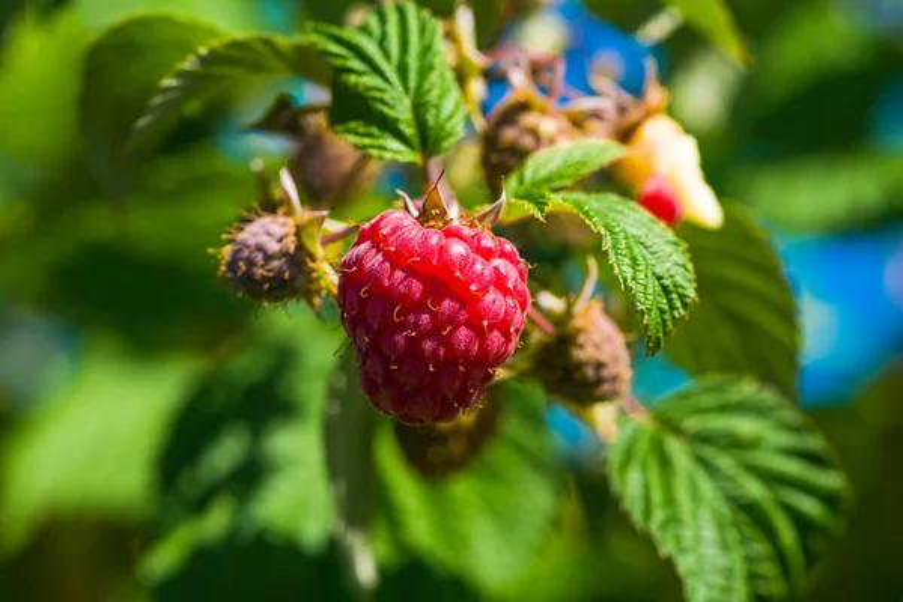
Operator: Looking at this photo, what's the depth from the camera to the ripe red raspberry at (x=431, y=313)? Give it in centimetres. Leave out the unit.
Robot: 20.5
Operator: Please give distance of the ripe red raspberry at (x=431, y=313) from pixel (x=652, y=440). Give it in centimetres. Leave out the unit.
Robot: 6.6
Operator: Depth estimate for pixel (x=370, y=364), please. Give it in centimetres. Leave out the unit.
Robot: 20.7
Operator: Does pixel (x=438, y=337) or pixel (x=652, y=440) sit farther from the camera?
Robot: pixel (x=652, y=440)
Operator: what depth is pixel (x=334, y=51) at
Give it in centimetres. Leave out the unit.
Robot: 22.8
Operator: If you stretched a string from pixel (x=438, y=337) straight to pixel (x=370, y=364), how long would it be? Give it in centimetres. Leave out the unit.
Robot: 0.8
